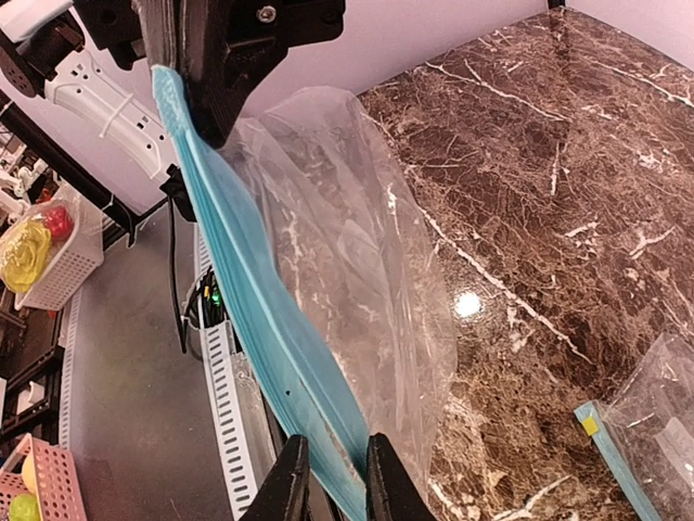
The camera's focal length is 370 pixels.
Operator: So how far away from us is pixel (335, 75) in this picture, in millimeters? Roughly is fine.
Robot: 590 millimeters
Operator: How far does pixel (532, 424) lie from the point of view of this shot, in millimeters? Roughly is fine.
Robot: 256 millimeters
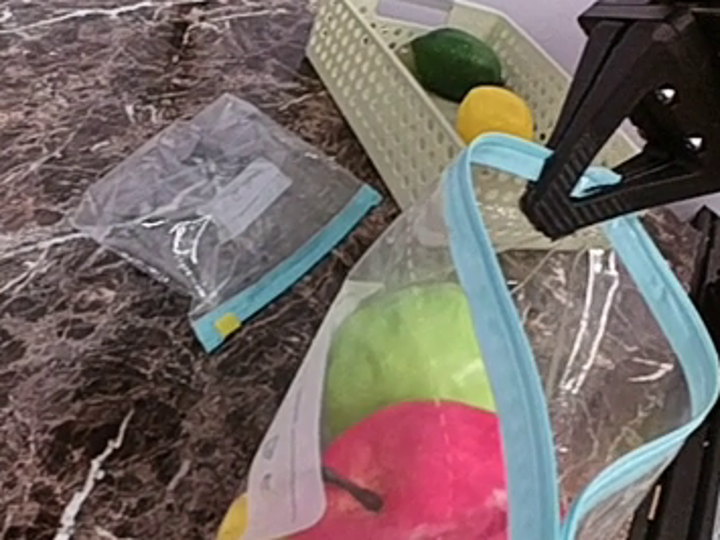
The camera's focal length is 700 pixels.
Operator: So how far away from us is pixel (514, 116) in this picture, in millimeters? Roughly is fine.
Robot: 545 millimeters
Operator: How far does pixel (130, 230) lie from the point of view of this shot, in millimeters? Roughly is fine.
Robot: 360 millimeters
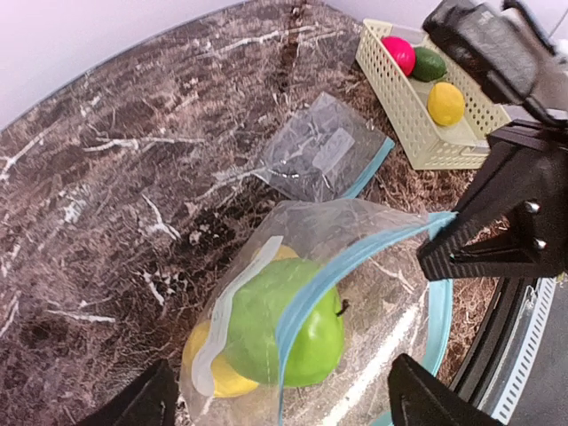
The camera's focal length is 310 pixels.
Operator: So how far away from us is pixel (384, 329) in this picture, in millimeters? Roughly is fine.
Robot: 297 millimeters
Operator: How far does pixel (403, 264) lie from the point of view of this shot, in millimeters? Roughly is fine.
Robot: 334 millimeters
